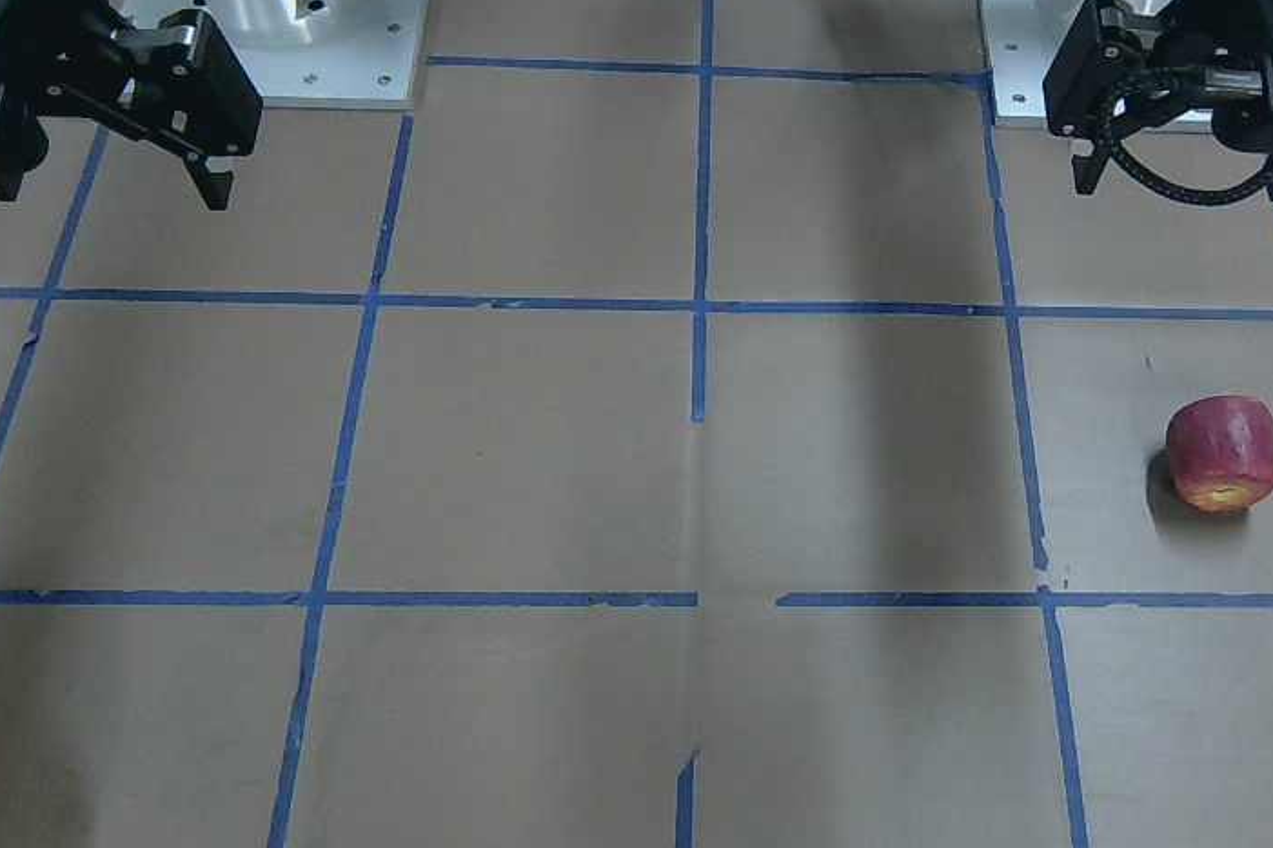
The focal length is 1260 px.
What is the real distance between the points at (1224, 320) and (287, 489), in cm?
70.8
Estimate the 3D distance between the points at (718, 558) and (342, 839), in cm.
29.0
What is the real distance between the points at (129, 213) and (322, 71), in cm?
19.1
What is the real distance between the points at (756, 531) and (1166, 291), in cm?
38.5
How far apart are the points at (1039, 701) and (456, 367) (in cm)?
47.9
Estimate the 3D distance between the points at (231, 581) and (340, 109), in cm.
41.8
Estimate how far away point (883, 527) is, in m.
0.886
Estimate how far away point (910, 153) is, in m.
1.053
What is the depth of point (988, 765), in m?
0.806
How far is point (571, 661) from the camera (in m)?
0.829
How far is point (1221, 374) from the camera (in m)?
0.961
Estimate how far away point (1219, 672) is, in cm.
84.4
